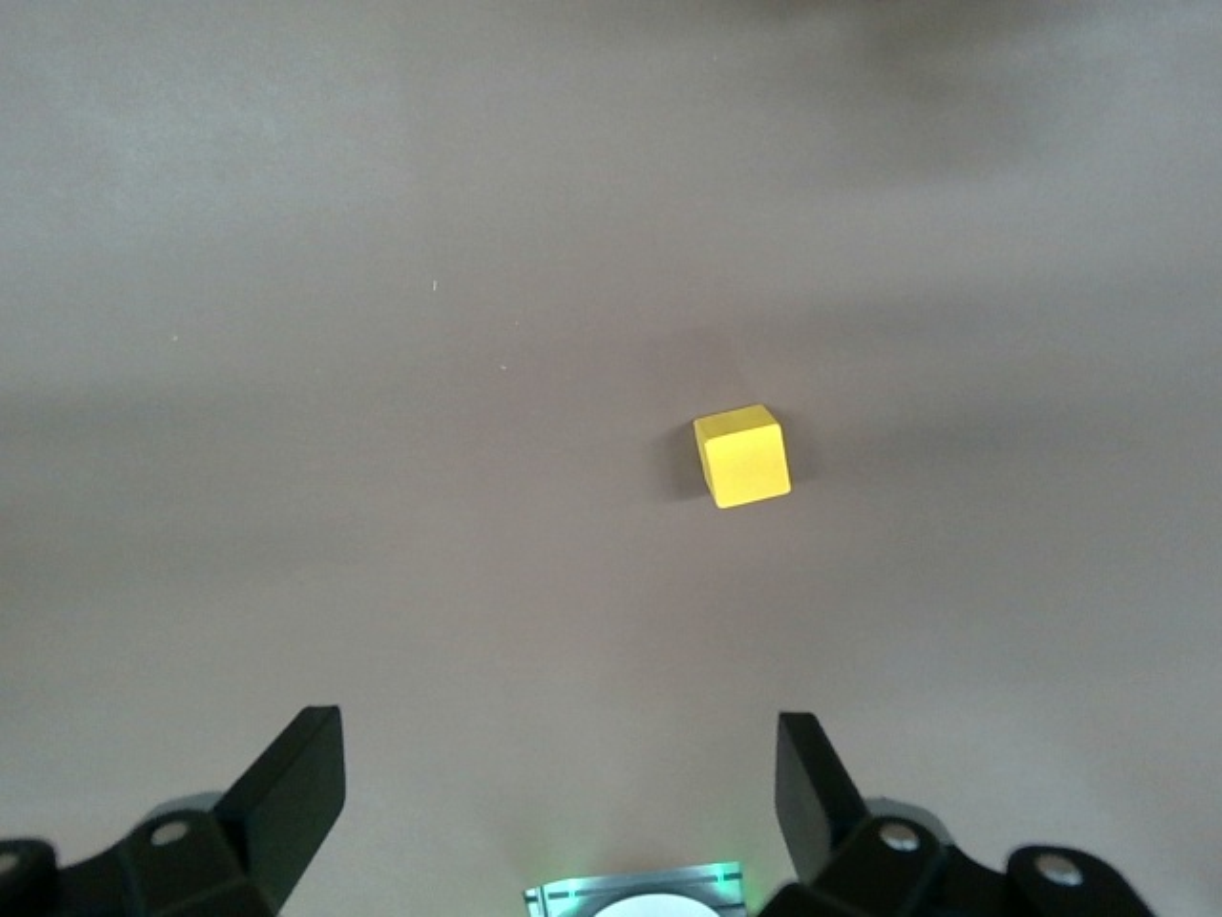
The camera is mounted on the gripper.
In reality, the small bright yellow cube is 52 mm wide.
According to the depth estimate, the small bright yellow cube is 471 mm from the camera.
